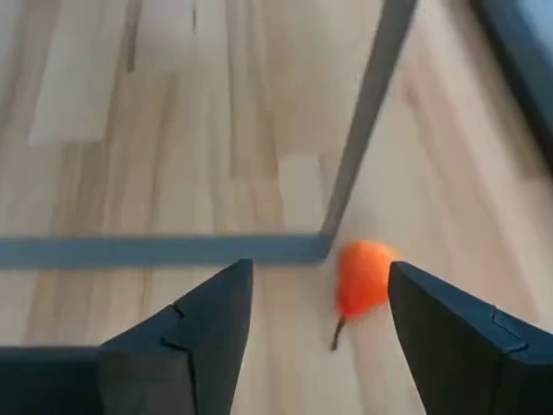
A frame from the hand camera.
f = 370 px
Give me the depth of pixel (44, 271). 18.0 cm.
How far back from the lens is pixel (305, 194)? 20.2 cm.
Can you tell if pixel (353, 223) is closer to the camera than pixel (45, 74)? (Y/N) Y.
